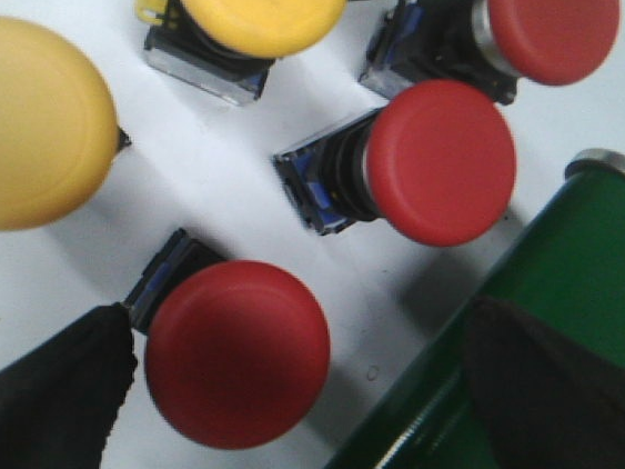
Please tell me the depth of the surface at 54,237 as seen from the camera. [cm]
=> about 16.5 cm
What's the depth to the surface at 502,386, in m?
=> about 0.101 m
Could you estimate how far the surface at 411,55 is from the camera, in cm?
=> about 16.3 cm
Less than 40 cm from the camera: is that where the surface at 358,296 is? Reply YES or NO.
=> YES
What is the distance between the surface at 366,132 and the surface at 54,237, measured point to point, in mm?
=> about 100 mm
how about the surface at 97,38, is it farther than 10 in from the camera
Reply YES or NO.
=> NO
